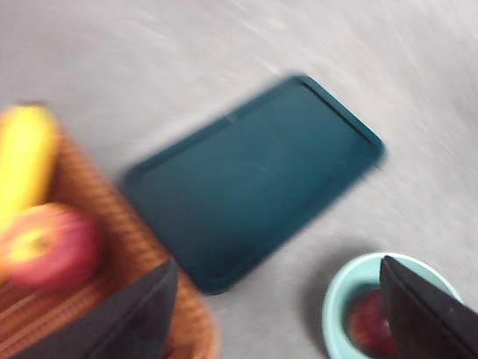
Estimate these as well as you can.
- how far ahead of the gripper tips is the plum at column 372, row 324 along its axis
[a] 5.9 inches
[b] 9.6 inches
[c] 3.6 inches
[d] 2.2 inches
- a
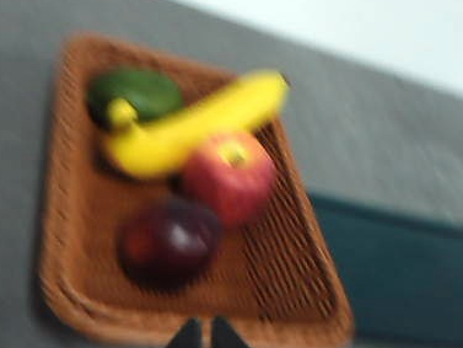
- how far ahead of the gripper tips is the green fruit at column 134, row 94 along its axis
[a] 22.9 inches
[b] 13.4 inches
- b
